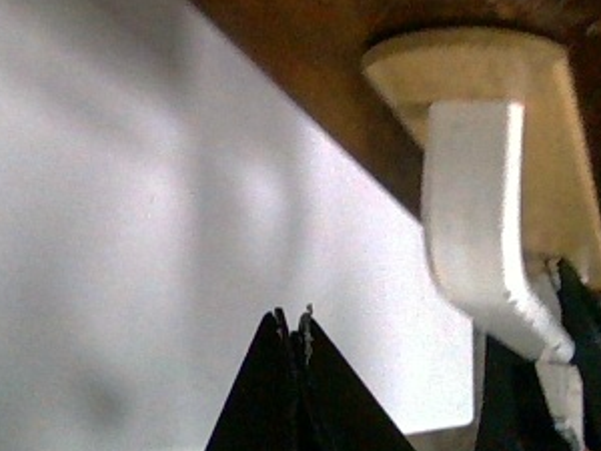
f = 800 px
Q: Please tell me the depth of the point at (x=205, y=261) as seen from the camera.
A: 341 mm.
Q: Distance of the point at (x=329, y=367) from the lens?
A: 89 mm.
Q: Work out whether the point at (x=583, y=307) or the point at (x=83, y=373) is the more distant one.
A: The point at (x=83, y=373).
Q: Measure how far the point at (x=5, y=419) and the point at (x=109, y=413) are from each other.
A: 52 mm.
Q: Please give distance of the point at (x=329, y=367) from the point at (x=83, y=373).
A: 188 mm.
Q: Compute the depth of the point at (x=109, y=413) in camera coordinates.
A: 271 mm.
